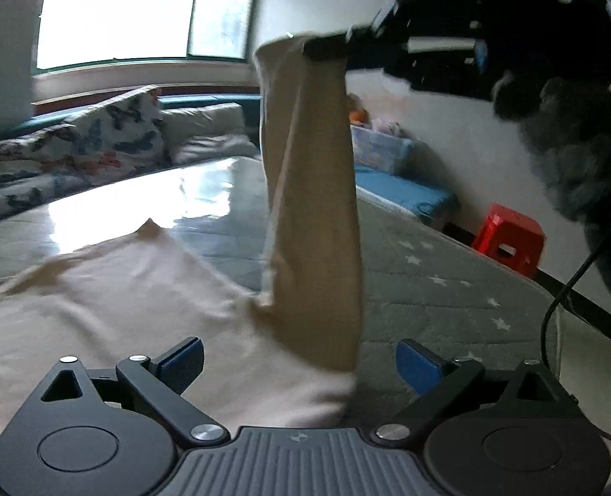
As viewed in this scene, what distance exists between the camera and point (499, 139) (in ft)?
5.31

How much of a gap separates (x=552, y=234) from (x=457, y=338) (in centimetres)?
186.3

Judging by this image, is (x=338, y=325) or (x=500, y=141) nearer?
(x=338, y=325)

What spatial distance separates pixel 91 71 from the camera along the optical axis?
5.806ft

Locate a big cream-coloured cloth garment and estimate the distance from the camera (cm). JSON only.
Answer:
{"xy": [98, 305], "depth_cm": 23.9}

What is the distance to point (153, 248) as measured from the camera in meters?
0.33

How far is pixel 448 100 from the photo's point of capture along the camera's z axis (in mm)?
1765

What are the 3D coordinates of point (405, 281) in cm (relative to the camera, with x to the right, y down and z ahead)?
(11.4, 3.8, 35.1)

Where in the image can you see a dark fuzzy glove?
(573, 143)

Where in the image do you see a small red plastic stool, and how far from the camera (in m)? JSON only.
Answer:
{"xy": [509, 237], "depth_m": 1.223}

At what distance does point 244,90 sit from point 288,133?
105.57 inches

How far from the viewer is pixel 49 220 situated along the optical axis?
1.202 feet

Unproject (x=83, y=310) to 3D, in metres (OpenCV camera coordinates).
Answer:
(-0.198, 0.053, 0.231)

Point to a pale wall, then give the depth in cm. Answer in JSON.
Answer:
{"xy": [449, 104], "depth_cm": 177.3}

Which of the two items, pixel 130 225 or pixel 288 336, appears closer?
pixel 288 336

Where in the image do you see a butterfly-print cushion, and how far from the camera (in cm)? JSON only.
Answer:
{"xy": [81, 151], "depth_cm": 133.7}

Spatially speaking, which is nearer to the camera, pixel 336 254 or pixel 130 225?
pixel 336 254

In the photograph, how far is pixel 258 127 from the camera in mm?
2297

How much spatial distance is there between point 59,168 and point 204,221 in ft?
4.83

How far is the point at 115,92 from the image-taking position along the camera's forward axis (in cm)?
173.5

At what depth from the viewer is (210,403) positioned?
7.12 inches

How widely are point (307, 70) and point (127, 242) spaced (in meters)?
0.28

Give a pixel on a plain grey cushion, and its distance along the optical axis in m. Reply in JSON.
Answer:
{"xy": [209, 130], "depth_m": 1.904}
